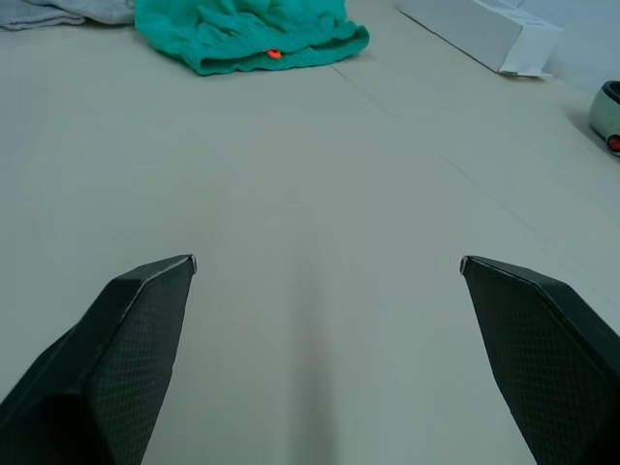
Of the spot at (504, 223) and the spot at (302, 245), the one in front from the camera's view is the spot at (302, 245).
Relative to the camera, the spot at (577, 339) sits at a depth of 0.060 m.
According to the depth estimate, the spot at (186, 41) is 0.343 m from the camera.
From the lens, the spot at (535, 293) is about 0.070 m away.
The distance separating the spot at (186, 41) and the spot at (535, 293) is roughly 0.362 m.
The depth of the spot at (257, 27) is 0.368 m.
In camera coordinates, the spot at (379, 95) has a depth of 0.396 m.
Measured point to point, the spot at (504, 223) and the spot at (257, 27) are 0.287 m apart.
